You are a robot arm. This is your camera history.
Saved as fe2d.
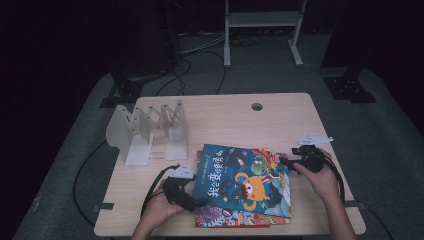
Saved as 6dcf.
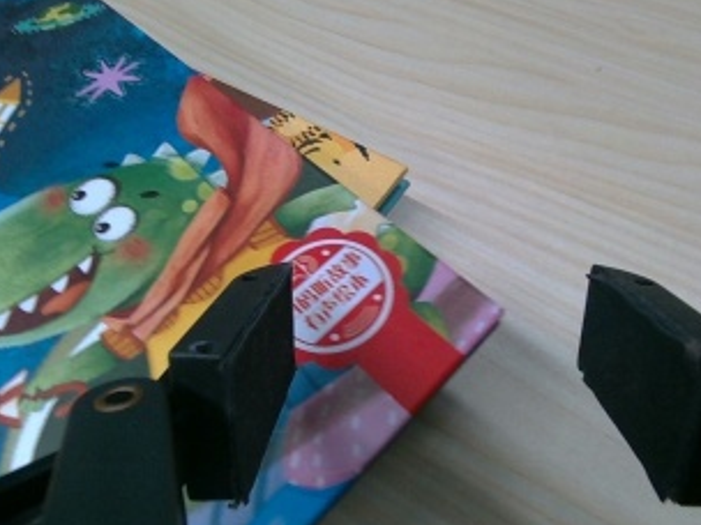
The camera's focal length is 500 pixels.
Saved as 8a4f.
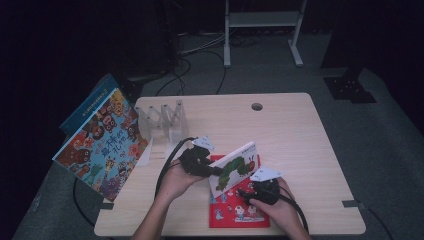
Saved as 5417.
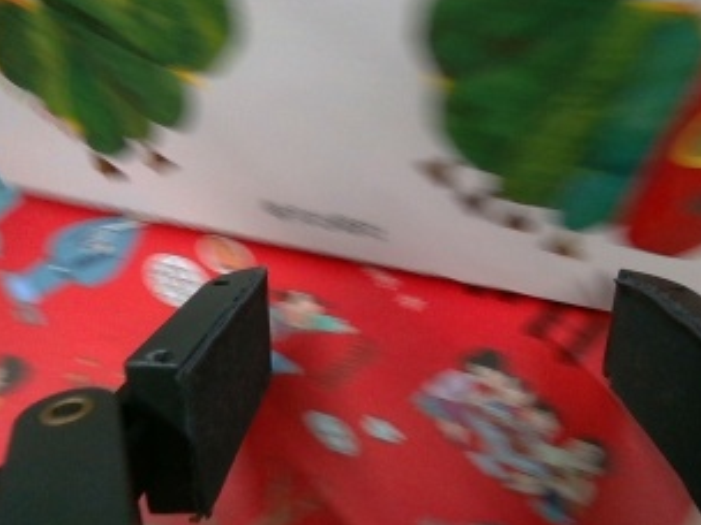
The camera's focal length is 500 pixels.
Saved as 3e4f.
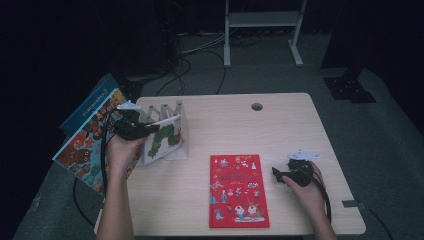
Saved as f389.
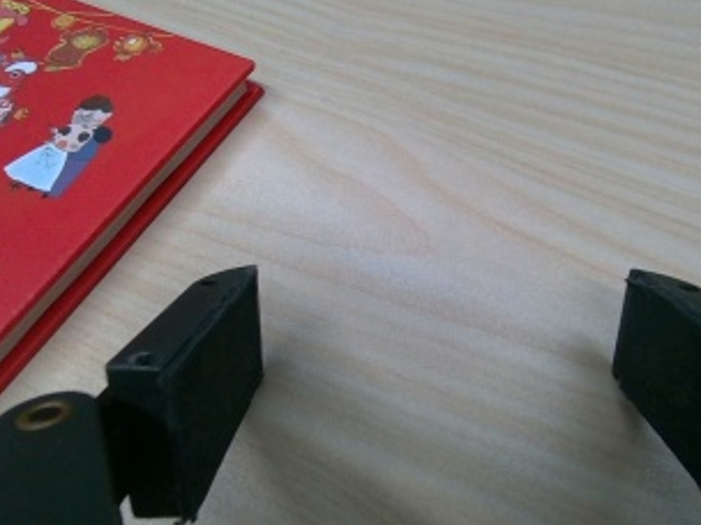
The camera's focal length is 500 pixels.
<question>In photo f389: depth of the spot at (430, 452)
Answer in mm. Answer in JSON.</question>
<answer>{"answer_mm": 94}</answer>
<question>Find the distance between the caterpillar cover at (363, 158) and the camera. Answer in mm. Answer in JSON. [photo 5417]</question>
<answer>{"answer_mm": 83}</answer>
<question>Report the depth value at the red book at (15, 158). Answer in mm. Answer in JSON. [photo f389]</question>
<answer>{"answer_mm": 123}</answer>
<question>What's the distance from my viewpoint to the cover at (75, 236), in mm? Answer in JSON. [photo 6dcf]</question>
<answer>{"answer_mm": 148}</answer>
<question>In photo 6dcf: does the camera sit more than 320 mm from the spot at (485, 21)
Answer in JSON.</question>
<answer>{"answer": false}</answer>
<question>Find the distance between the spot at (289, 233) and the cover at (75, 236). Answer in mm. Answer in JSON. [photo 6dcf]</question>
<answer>{"answer_mm": 63}</answer>
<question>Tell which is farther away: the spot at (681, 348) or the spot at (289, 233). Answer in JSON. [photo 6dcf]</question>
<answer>{"answer": "spot at (289, 233)"}</answer>
